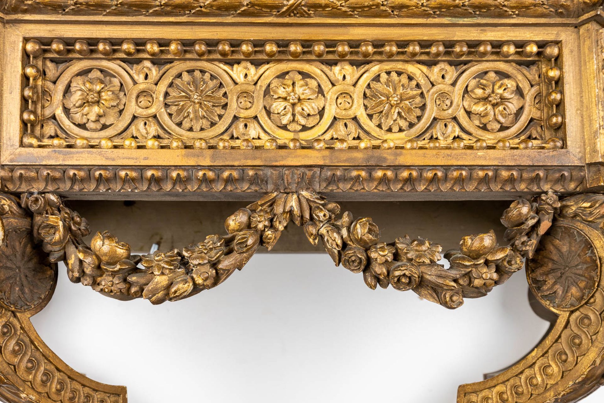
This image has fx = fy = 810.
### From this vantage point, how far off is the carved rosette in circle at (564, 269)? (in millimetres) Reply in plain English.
The carved rosette in circle at (564, 269) sits 710mm from the camera.

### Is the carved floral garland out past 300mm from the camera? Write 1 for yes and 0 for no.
1

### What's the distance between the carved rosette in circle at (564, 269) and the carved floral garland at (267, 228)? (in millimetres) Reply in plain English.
The distance separating the carved rosette in circle at (564, 269) and the carved floral garland at (267, 228) is roughly 263mm.

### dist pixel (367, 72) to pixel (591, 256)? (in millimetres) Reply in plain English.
From pixel (367, 72) to pixel (591, 256) it is 247mm.

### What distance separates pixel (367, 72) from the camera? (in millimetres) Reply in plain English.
Seen from the camera, pixel (367, 72) lies at a depth of 702mm.

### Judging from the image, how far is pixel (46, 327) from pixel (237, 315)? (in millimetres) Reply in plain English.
Pixel (46, 327) and pixel (237, 315) sit about 186mm from each other.

